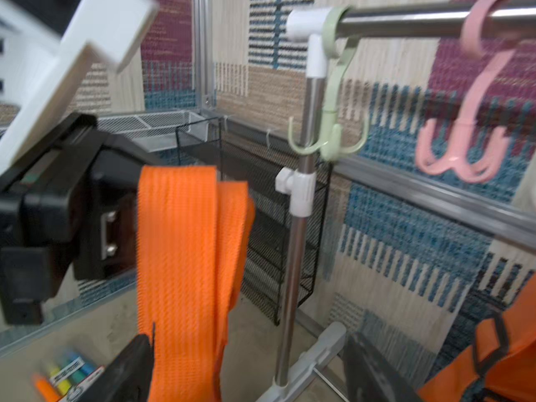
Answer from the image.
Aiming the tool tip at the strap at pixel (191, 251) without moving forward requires 2.8 centimetres to the left and 0.6 centimetres up.
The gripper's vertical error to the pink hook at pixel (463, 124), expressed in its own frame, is 3.7 centimetres up.
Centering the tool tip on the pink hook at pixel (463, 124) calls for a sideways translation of 15.5 centimetres to the right.
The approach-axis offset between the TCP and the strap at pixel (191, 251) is 4.4 centimetres.
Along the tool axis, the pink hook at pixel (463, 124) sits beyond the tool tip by 14.3 centimetres.
